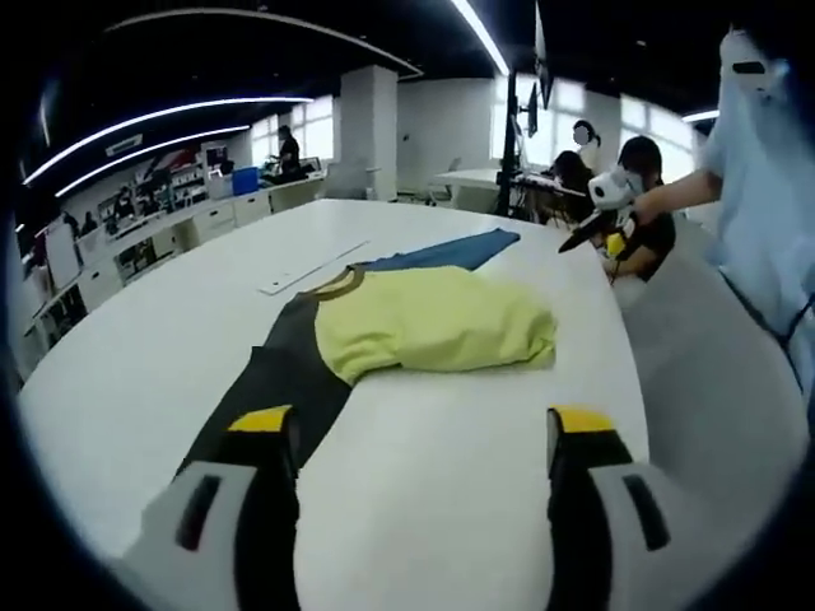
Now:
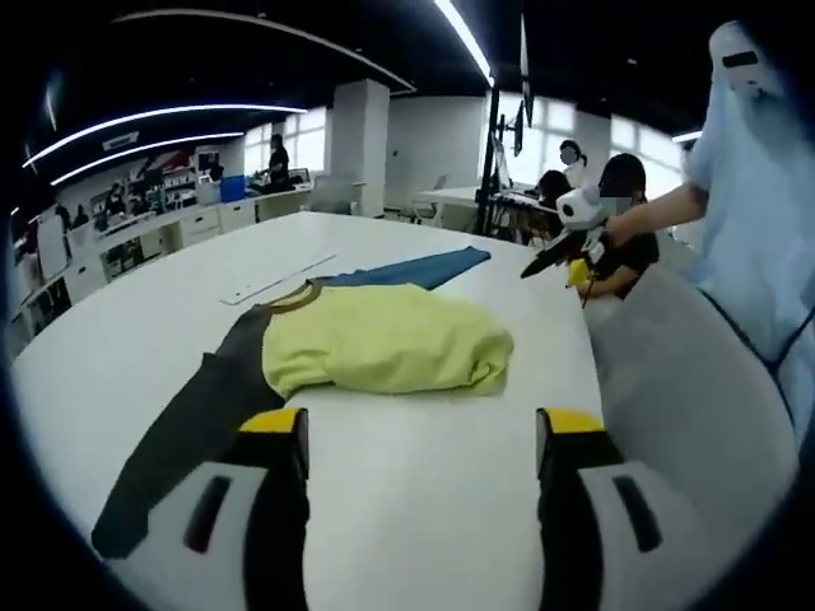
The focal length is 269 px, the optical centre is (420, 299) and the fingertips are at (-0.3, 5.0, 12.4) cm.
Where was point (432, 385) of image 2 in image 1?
[495, 361]
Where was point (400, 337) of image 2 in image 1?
[458, 317]
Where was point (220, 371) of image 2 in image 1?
[273, 362]
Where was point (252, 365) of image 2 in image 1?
[308, 354]
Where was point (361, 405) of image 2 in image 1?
[427, 385]
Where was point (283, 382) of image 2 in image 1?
[347, 368]
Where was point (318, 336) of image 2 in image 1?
[376, 320]
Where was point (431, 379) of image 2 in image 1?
[494, 355]
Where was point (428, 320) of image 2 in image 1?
[481, 299]
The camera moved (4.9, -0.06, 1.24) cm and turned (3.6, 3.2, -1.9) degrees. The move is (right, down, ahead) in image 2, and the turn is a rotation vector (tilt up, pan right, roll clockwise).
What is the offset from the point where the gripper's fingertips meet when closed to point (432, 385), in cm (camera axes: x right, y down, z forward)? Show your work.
In image 1: (495, 361)
Lens distortion: small
Corrected for the turn = (495, 361) rotated by (-3.6, -3.2, 1.9) degrees = (478, 380)
Shift in x = 478 - 432 = 46 px
Pixels from centre = 478 - 420 = 58 px
Depth = (focal length * move right - pixels from centre * move ahead) / shift = (269 * 4.9 - 58 * 1.24) / 46 = (1318.1 - 71.92) / 46 = 1246.18 / 46 = 27.1 cm
Right of the camera: about 1.3 cm
Down from the camera: about 9.0 cm
Offset = (right, down, depth) - fingertips = (1.3, 9.0, 27.1) - (-0.3, 5.0, 12.4) = (1.6, 4.0, 14.7) cm
Between the fingers? no
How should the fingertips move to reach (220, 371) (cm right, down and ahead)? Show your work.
In image 1: (273, 362)
Lens distortion: too large to triangulate
Depth by eye: about 24.4 cm
Right of the camera: about -23.5 cm
Down from the camera: about 8.4 cm
Offset = (right, down, depth) - fingertips = (-23.5, 8.4, 24.4) - (-0.3, 5.0, 12.4) = (-23.2, 3.4, 12.0) cm
Between the fingers? no
